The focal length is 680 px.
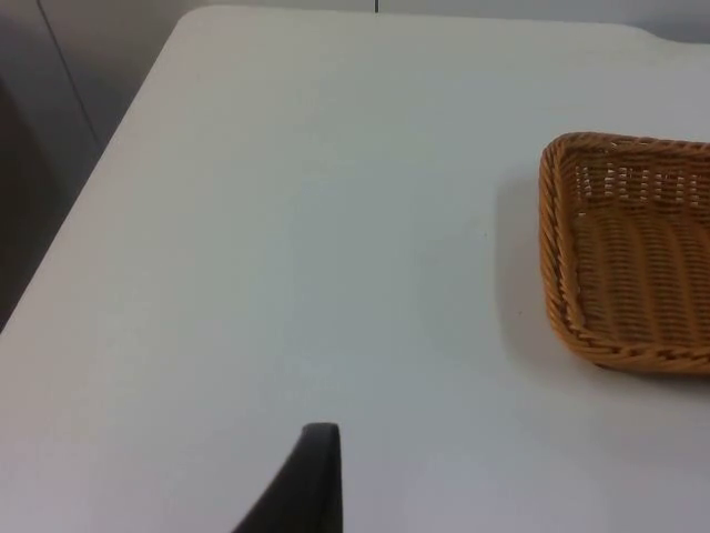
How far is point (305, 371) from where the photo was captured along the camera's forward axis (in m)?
0.463

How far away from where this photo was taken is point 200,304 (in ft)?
1.646

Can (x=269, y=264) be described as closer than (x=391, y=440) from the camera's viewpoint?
No

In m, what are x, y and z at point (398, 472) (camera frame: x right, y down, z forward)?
(0.024, 0.118, 0.416)

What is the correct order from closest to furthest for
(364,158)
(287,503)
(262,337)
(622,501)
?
(287,503) < (622,501) < (262,337) < (364,158)

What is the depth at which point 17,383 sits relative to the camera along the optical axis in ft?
1.508

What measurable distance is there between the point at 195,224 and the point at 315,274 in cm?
11.4

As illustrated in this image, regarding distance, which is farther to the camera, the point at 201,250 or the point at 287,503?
the point at 201,250

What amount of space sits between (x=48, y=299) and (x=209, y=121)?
0.232 metres

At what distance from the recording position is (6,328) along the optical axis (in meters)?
0.490

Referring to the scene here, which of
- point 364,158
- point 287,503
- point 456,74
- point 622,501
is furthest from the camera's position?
point 456,74

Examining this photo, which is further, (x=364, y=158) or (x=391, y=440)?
(x=364, y=158)

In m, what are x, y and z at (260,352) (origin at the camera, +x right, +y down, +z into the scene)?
(-0.069, 0.051, 0.473)

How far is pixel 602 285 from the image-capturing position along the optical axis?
50.0 centimetres

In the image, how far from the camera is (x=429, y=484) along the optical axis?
1.349 ft

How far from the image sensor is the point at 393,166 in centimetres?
60.1

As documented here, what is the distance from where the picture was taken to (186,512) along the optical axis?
15.81 inches

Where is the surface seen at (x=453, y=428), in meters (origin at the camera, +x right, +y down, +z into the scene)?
(0.060, 0.095, 0.435)

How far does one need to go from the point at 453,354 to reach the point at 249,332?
0.145 m

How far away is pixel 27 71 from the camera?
89.5cm

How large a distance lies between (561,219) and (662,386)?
130mm

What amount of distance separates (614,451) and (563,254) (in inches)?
5.07

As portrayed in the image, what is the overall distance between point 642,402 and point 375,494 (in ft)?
0.609
